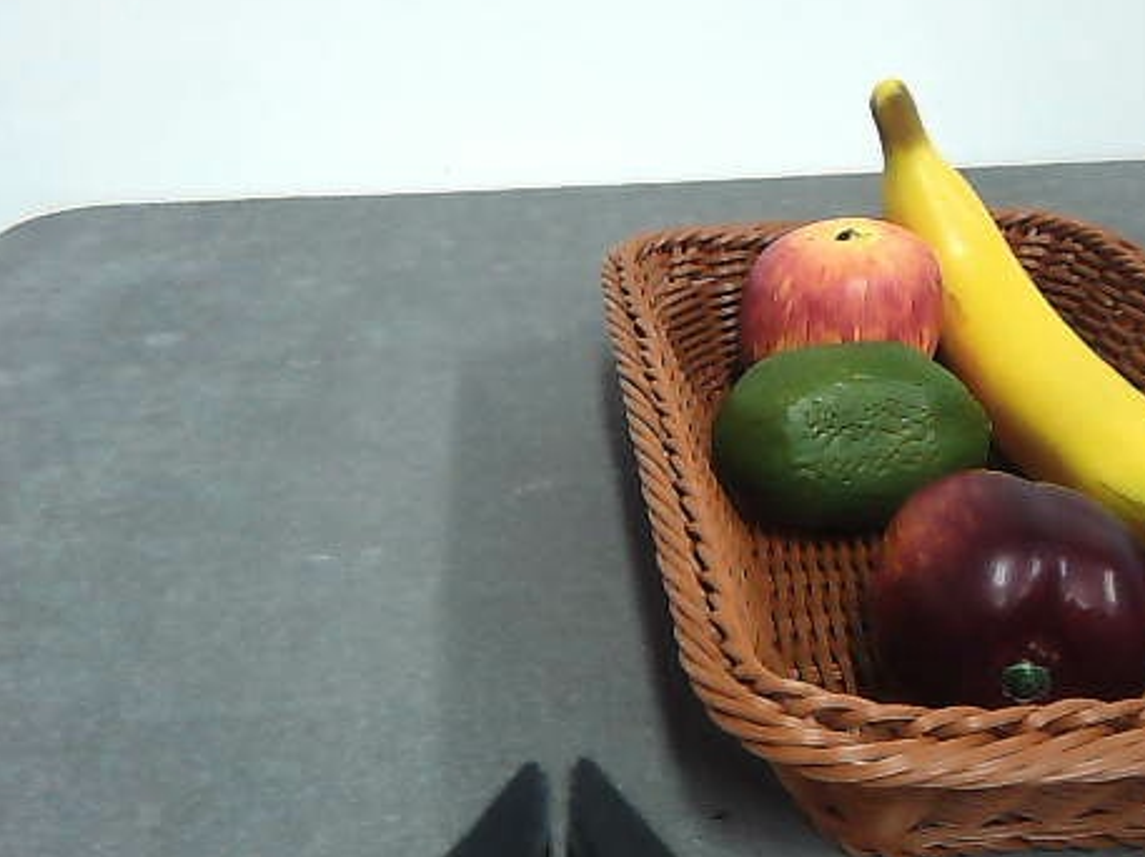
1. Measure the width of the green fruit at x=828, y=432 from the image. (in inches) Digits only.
2.2
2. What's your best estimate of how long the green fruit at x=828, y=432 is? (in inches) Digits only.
3.2
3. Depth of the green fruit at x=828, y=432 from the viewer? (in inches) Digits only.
12.9
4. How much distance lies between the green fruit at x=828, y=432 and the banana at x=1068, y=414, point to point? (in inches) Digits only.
3.0
